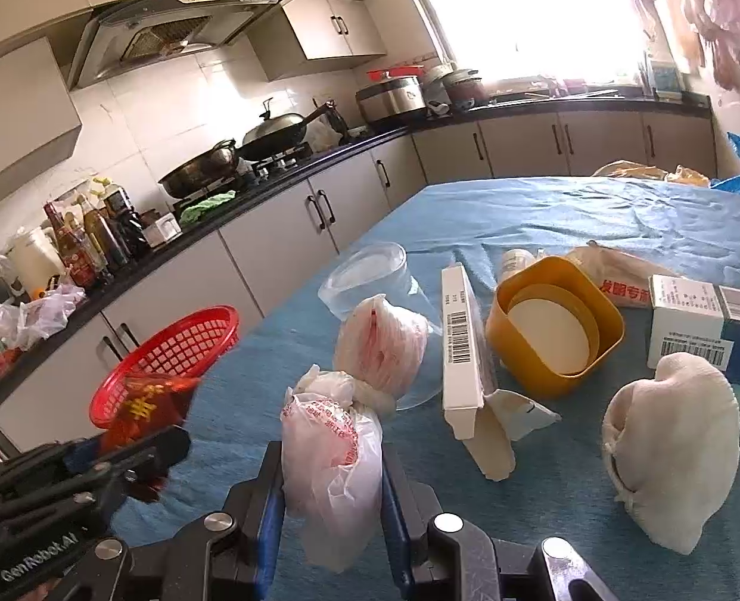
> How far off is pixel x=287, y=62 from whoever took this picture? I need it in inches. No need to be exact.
It's about 60 in away.
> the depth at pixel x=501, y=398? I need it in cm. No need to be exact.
It's roughly 13 cm from the lens.
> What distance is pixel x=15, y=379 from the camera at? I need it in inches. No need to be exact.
About 20 in from the camera.
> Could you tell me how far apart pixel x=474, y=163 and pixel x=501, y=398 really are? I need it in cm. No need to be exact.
They're about 167 cm apart.
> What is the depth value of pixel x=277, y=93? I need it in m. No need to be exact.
Somewhere near 1.71 m.
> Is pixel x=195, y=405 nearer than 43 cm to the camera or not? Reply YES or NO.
YES
